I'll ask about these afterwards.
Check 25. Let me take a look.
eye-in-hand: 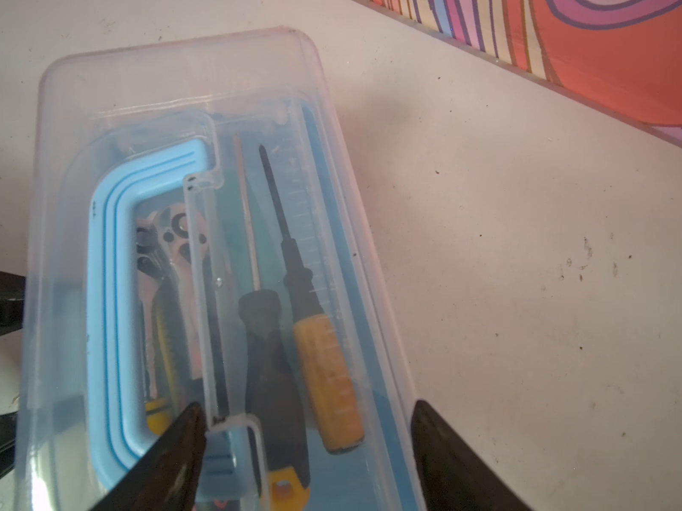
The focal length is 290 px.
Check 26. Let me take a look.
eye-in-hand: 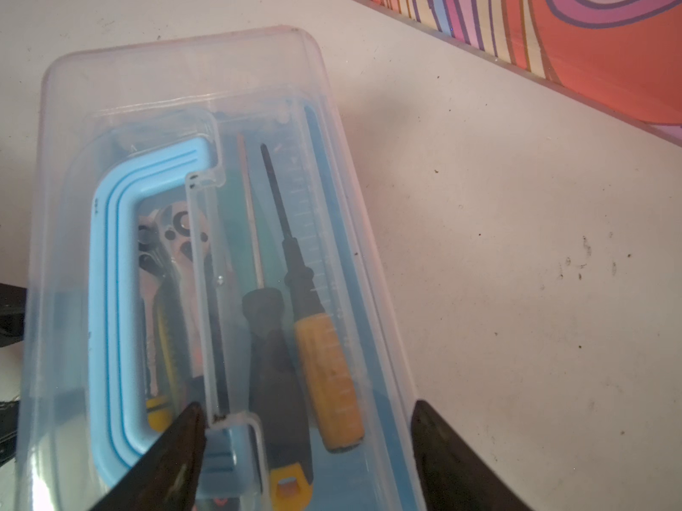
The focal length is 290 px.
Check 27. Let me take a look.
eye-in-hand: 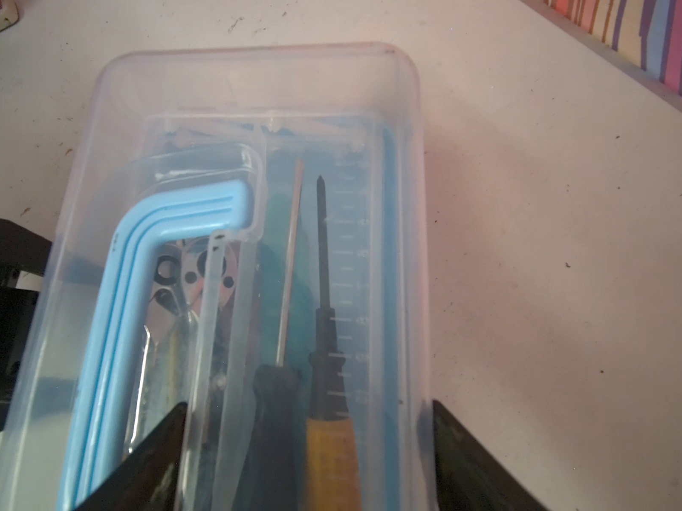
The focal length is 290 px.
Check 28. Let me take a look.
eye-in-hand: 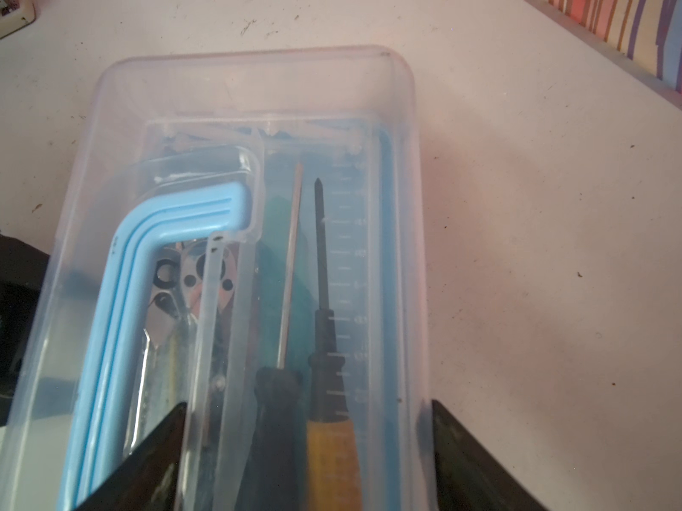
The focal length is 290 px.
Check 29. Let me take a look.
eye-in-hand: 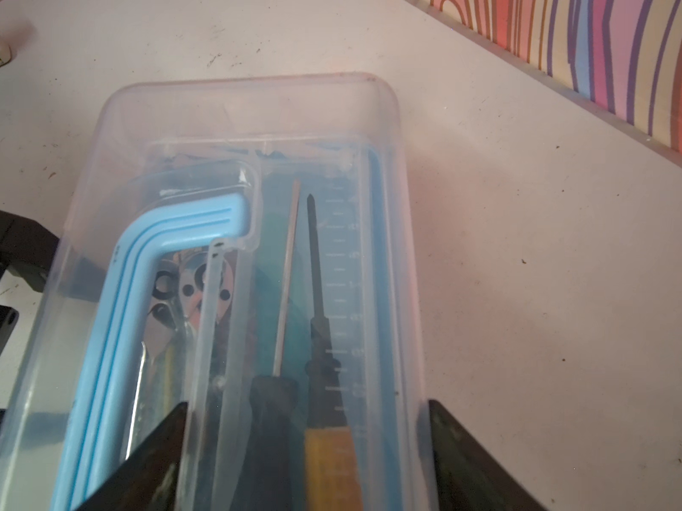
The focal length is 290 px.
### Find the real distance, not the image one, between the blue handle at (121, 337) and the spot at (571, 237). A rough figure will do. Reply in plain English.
It's about 12 in.

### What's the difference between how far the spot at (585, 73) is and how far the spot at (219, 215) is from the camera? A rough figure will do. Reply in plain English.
It's 8 in deeper.

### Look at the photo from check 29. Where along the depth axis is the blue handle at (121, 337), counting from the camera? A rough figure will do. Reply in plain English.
About 4 in from the camera.

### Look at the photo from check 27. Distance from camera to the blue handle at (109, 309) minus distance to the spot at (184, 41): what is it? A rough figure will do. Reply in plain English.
Something like -7 in.

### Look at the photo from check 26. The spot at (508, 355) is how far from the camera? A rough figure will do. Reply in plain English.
Roughly 10 in.

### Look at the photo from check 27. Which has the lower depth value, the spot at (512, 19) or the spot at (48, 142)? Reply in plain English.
That's the spot at (48, 142).

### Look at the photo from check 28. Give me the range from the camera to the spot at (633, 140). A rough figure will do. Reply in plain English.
I'd say 10 in.

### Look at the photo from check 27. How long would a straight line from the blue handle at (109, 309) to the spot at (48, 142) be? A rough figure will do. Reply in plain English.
Roughly 11 in in a straight line.

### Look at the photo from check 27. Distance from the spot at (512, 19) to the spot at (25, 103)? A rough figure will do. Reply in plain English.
Best guess: 19 in.

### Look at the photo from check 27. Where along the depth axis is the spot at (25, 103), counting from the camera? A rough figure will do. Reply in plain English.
Close to 10 in.

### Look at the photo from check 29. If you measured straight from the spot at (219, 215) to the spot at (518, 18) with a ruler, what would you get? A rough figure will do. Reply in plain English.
About 15 in apart.

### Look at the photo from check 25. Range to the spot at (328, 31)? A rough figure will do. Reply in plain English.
It's 13 in away.

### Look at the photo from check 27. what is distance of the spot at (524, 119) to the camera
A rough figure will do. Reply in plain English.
I'd estimate 10 in.

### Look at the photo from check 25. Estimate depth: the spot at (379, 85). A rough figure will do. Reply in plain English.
About 12 in.

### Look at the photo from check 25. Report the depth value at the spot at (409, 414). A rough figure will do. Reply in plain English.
About 8 in.

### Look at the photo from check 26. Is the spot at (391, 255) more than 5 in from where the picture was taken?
yes

